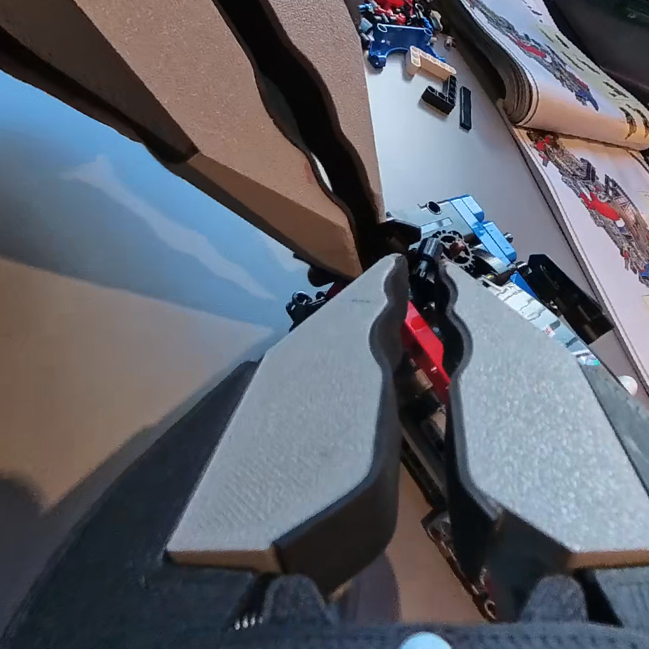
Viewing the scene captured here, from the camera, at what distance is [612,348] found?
29.1 centimetres

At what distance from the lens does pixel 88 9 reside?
4.12 inches

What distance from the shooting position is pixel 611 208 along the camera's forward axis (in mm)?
366

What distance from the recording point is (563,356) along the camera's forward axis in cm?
9.1

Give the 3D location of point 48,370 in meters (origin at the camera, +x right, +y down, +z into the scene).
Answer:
(-0.080, 0.014, 0.174)

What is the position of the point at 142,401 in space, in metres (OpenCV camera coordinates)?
(-0.055, 0.025, 0.179)

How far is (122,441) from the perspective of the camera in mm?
171

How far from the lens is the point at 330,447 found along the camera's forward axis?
0.261ft

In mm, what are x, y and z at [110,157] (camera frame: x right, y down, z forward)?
(-81, -66, 221)

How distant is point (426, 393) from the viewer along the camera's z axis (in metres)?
0.184

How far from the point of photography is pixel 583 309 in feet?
0.646

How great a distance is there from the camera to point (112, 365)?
181 mm
